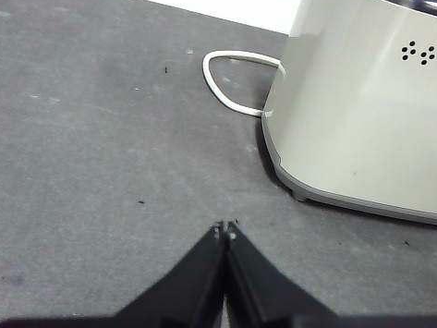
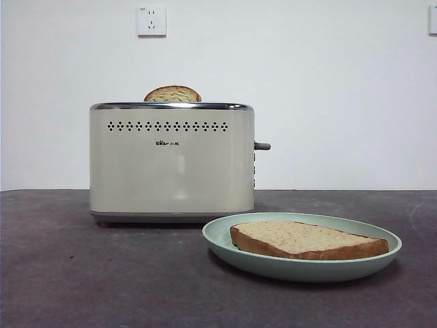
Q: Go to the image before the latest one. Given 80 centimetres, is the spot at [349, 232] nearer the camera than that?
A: yes
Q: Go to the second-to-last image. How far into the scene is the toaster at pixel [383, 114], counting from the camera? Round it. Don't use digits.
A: twenty-nine centimetres
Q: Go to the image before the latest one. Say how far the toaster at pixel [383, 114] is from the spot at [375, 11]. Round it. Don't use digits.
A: seven centimetres
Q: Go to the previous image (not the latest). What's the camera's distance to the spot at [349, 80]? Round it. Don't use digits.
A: twenty-nine centimetres
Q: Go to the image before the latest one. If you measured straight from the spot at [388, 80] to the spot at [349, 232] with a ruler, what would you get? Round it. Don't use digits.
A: thirteen centimetres
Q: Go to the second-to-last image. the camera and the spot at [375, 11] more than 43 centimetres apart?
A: no
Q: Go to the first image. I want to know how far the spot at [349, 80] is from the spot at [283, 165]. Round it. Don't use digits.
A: nine centimetres
